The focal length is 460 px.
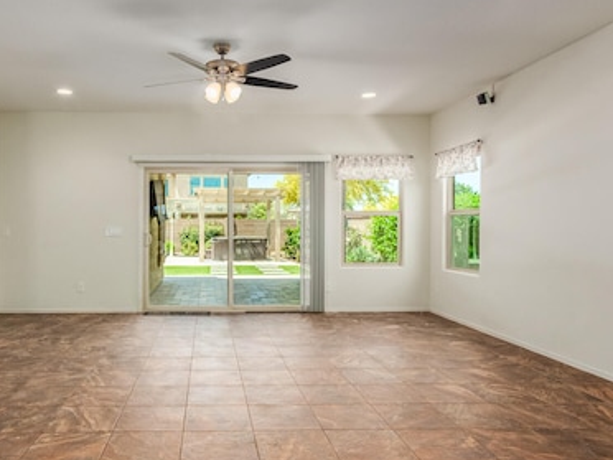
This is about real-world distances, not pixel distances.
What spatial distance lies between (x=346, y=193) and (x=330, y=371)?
3.29 meters

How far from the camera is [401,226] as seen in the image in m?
6.70

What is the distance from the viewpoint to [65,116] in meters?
5.72

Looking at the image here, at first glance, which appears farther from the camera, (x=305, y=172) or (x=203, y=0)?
(x=305, y=172)

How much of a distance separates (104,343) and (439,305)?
436 cm

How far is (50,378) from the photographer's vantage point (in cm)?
325

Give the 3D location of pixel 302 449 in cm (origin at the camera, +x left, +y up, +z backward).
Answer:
(4, -114, -241)

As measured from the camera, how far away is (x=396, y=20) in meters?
3.58

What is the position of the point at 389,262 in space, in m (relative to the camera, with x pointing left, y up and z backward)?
(-1.11, -0.46, -6.72)

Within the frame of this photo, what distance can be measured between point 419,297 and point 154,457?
201 inches

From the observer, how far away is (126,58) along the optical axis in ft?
12.9

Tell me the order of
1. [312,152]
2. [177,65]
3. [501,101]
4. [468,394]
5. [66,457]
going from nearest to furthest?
[66,457] < [468,394] < [177,65] < [501,101] < [312,152]

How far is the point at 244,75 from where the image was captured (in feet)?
12.4

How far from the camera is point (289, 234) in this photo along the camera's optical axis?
6.66 m

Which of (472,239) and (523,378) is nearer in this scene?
(523,378)

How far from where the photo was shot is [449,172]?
6.10 meters

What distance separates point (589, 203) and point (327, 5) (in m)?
2.67

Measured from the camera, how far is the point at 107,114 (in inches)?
229

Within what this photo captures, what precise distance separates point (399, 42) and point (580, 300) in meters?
2.64

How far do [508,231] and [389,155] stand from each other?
78.2 inches

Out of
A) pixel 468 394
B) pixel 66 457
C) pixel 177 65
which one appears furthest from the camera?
pixel 177 65

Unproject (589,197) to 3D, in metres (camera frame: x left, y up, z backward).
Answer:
(-2.24, 0.27, -4.16)

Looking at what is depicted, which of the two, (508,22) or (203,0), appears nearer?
(203,0)
